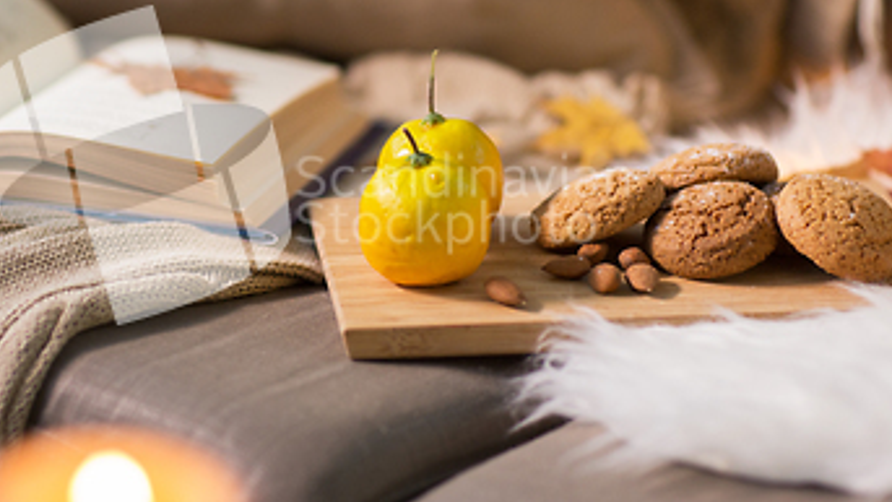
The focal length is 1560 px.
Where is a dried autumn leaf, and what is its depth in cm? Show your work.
Position in the image: (591, 131)
Opposite edges: (537, 139), (646, 139)
Apparent size = 646 - 537 = 109 px
True size ≈ 6.5 cm
Depth = focal length * true size / apparent size = 1560 * 6.5 / 109 = 93.0 cm
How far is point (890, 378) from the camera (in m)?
0.61
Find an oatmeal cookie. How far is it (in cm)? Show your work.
Position in the image: (716, 165)
Opposite edges: (654, 170), (773, 162)
Apparent size = sqrt((773 - 654)^2 + (170 - 162)^2) = 119 px
True size ≈ 5.6 cm
Depth = focal length * true size / apparent size = 1560 * 5.6 / 119 = 73.4 cm
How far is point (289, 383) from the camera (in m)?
0.66
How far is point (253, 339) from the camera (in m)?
0.69
